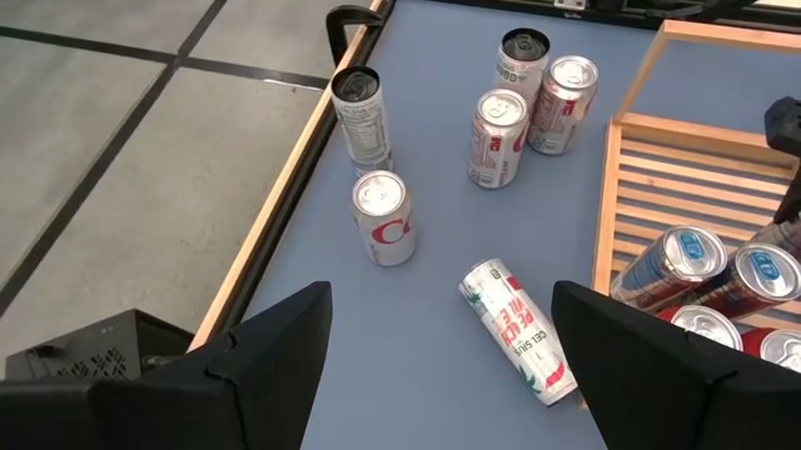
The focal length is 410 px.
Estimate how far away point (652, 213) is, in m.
0.529
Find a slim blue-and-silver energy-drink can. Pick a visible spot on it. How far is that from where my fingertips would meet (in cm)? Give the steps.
Where the fingertips would meet: pixel (441, 299), depth ≈ 11.0 cm
Slim blue-and-silver energy-drink can: pixel (682, 260), depth ≈ 35.3 cm
Forward = object depth - fingertip depth = 35.3 - 11.0 = 24.3 cm
Right of the fingertips ≈ 23.4 cm
Down from the fingertips ≈ 0.9 cm
Straight-line distance = √(forward² + right² + down²) = √(24.3² + 23.4² + 0.9²) = 33.7 cm
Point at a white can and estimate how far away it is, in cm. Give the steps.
Position in the image: (382, 200)
Opposite edges: (355, 222), (411, 214)
Size in pixels = √((411 - 355)² + (222 - 214)²) = 57 px
Physical size ≈ 5.9 cm
Depth = focal length × physical size / size in pixels = 410 × 5.9 / 57 = 42.4 cm
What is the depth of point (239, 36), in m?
2.009
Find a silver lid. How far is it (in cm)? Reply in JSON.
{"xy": [769, 269], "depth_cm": 34.3}
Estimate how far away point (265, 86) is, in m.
1.832
